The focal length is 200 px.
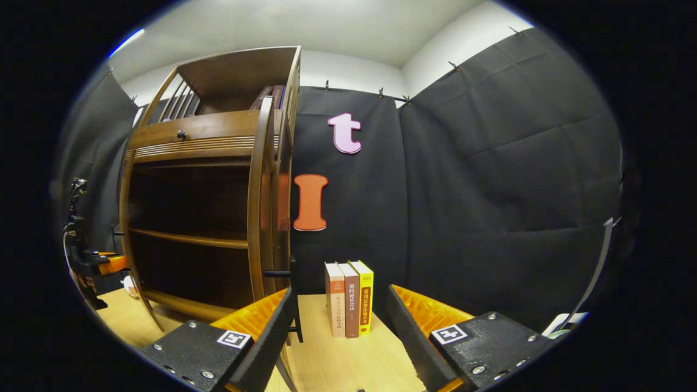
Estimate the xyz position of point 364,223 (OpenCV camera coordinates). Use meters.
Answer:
(0.086, 0.161, 0.997)

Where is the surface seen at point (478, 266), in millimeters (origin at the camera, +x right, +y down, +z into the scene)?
(523, 310, 603)

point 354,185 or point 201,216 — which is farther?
point 354,185

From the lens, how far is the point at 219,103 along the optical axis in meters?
0.767

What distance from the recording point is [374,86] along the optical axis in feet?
5.983

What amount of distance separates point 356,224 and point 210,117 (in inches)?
32.80

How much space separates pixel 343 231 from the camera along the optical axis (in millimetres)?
968

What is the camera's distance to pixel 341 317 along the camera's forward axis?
1.561ft

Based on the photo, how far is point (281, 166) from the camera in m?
0.464

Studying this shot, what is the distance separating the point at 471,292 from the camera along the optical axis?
23.26 inches

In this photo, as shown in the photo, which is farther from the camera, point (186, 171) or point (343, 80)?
point (343, 80)

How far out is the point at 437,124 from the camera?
36.60 inches

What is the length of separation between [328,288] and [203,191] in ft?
2.282

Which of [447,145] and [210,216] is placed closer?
[210,216]

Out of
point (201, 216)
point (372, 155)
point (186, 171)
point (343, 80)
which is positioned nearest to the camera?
point (186, 171)

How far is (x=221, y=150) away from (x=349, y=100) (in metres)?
0.991

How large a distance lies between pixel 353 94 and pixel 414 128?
0.483 m

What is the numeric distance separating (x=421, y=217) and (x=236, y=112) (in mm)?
978

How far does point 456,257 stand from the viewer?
72.6cm

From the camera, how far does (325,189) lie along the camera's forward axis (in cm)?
98.2

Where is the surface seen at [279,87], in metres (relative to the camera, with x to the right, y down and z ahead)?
(-0.285, -0.527, 0.674)

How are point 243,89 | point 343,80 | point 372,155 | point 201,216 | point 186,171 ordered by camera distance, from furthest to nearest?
point 343,80
point 372,155
point 243,89
point 201,216
point 186,171

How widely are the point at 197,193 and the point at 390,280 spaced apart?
1.092m
